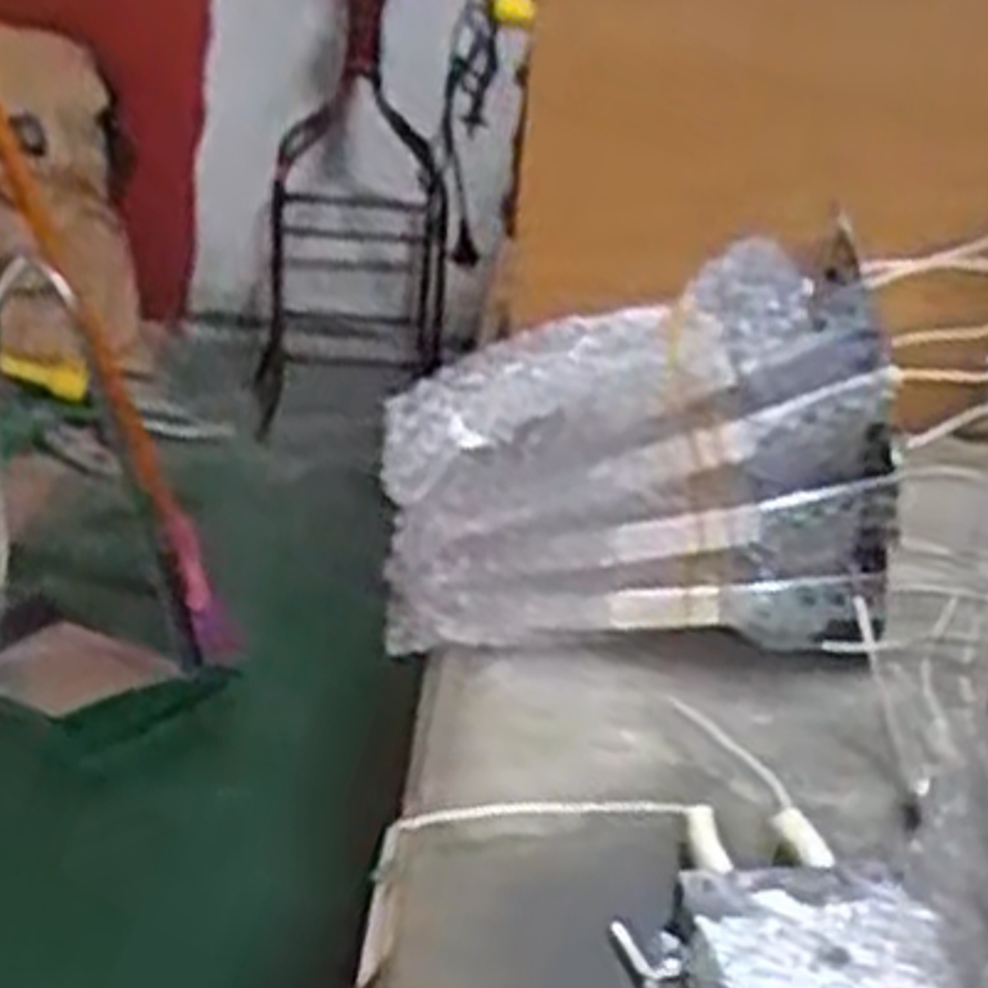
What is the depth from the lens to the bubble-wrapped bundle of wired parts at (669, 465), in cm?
58.7
